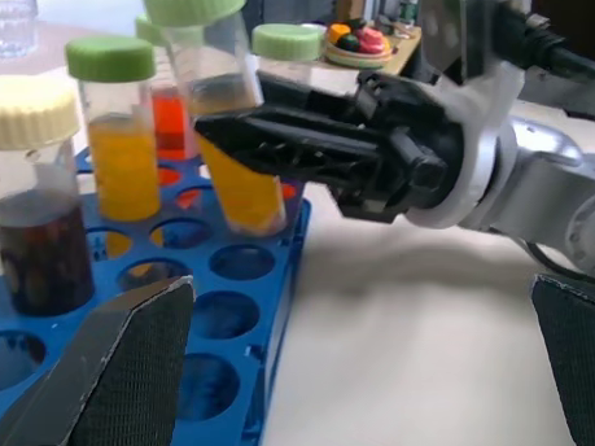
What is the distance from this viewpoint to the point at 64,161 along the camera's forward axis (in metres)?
0.165

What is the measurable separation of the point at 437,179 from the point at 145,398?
15.9 cm

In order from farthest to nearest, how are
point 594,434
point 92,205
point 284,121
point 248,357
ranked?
point 92,205 → point 284,121 → point 248,357 → point 594,434

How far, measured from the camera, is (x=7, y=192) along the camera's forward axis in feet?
0.524

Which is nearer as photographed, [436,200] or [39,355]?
[39,355]

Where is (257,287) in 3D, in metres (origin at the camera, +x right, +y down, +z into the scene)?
(-0.016, 0.026, 0.204)

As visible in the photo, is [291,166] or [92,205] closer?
[291,166]

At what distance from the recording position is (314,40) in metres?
0.272

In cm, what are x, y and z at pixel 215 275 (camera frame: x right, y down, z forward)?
(-3.3, 2.2, 21.0)

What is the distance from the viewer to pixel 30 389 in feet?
0.209

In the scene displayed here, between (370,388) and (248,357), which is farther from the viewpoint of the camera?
(370,388)

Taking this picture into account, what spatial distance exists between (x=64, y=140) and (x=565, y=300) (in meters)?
0.144

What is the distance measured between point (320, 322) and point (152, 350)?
18.1cm

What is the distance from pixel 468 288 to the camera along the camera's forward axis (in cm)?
28.8

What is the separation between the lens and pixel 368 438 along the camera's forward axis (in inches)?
7.76

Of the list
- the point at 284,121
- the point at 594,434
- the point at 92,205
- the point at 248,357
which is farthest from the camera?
the point at 92,205

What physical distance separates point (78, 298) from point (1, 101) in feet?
0.236

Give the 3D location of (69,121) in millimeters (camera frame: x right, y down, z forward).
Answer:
(-70, -31, 161)

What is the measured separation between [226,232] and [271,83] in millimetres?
75

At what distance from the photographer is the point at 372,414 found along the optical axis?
208mm

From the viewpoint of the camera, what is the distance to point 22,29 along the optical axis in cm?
63.6

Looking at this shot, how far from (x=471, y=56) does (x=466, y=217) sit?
8.5cm

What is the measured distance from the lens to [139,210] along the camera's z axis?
0.245m
